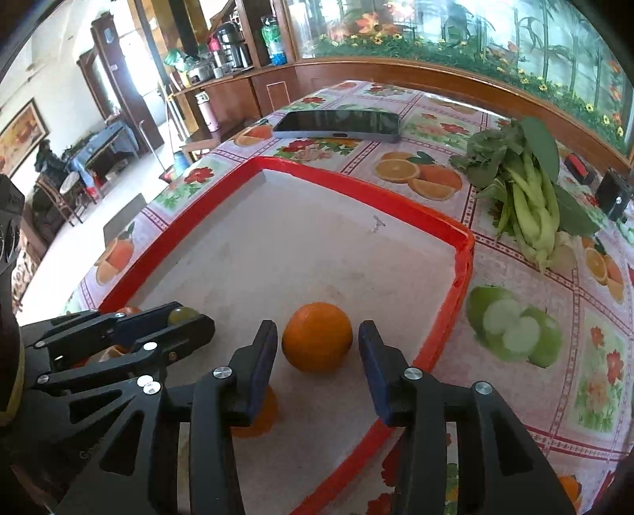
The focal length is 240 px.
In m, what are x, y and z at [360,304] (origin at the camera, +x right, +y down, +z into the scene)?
(0.027, 0.024, 0.144)

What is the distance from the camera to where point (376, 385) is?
80mm

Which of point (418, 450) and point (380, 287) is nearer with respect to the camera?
point (418, 450)

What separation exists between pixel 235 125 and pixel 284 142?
44.39 inches

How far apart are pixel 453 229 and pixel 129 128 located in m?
3.934

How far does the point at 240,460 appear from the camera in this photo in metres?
0.098

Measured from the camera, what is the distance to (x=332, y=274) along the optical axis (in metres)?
0.158

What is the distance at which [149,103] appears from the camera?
2.709m

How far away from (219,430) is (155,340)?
0.238 ft

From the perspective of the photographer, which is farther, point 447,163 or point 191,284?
point 447,163

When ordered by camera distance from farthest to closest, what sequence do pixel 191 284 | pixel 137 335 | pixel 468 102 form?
pixel 468 102 → pixel 191 284 → pixel 137 335

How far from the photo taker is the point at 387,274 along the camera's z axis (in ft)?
0.498

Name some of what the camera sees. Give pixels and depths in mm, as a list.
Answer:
- orange [317, 337]: 107 mm

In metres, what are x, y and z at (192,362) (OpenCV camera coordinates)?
(-0.080, 0.064, 0.135)

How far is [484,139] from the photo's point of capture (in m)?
0.199

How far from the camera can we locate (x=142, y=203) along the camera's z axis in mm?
830

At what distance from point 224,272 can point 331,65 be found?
117.9 centimetres

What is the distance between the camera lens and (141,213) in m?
0.237
